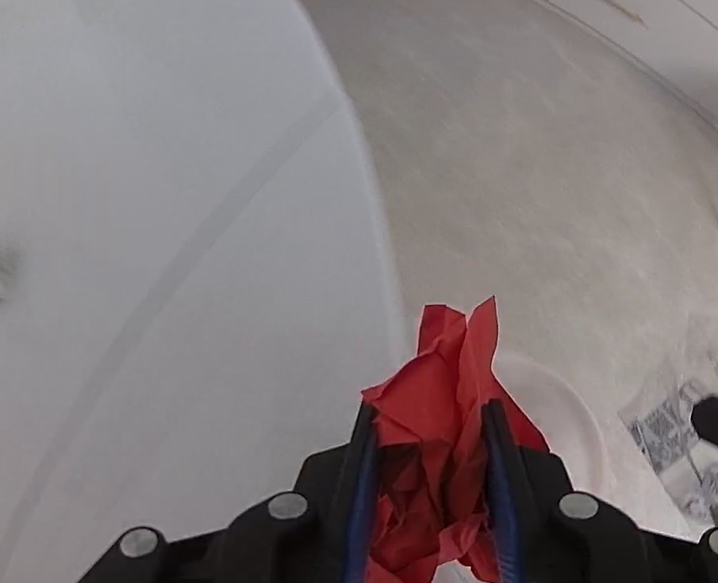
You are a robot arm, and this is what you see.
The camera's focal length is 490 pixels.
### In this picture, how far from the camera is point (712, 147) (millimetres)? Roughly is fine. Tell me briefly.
The z-distance from the camera to point (712, 147) is 1321 mm.

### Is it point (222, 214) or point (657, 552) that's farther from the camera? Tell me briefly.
Between point (222, 214) and point (657, 552), the one lying at greater depth is point (222, 214).

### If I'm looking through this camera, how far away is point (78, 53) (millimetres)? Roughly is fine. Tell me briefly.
The estimated depth of point (78, 53) from the camera is 340 mm.

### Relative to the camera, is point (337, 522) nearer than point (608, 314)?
Yes.

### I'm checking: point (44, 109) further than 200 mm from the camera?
Yes.

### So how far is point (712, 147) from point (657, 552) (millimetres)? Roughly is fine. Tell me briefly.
The distance of point (712, 147) from point (657, 552) is about 1802 mm.

